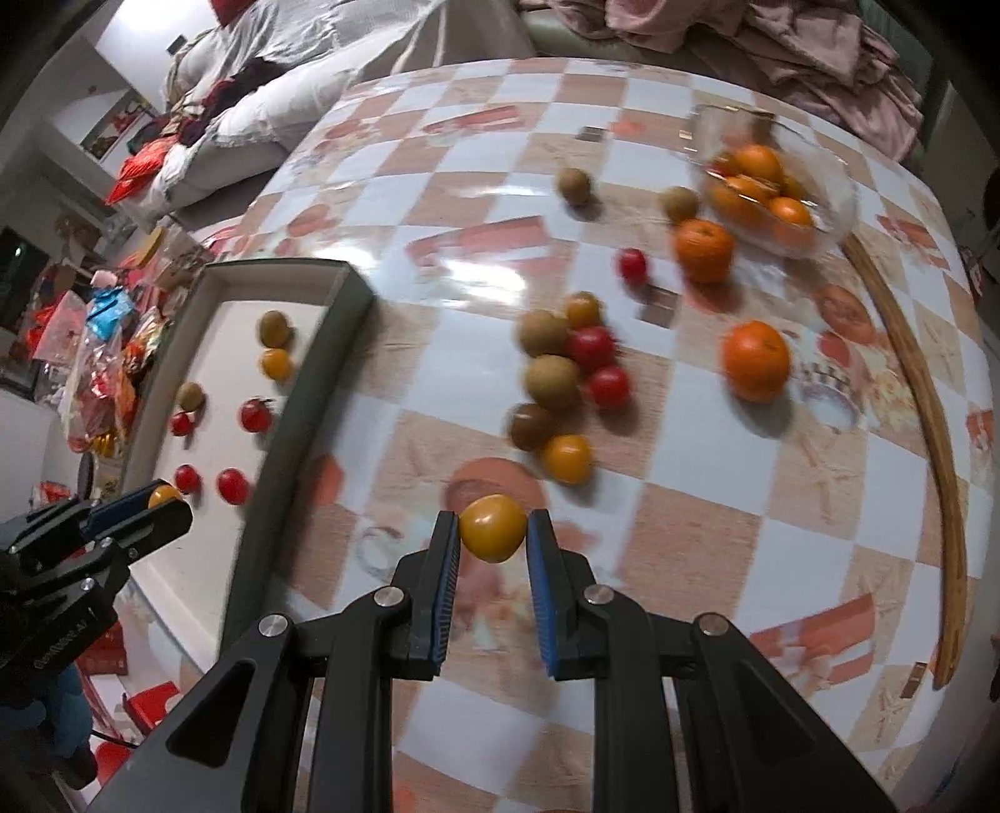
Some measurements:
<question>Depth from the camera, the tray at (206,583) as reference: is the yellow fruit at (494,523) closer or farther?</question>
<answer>Closer.</answer>
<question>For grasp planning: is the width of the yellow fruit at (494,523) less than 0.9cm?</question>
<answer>No.</answer>
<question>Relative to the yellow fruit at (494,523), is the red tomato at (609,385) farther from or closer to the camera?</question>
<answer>Farther.</answer>
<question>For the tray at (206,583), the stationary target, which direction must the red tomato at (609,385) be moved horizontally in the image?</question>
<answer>Left.</answer>
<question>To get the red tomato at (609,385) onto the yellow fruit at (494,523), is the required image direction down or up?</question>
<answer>Down.</answer>
